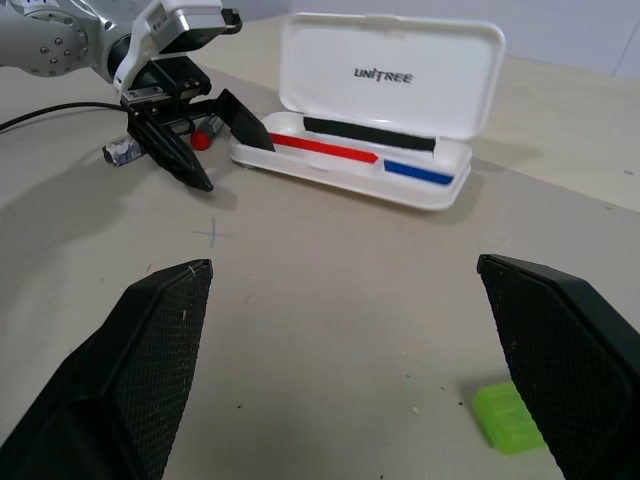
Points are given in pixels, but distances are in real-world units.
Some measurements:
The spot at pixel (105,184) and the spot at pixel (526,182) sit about 361 mm from each other.
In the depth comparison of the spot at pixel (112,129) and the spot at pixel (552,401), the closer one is the spot at pixel (552,401).
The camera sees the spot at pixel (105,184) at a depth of 332 mm.
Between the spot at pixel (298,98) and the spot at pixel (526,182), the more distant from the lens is the spot at pixel (298,98).
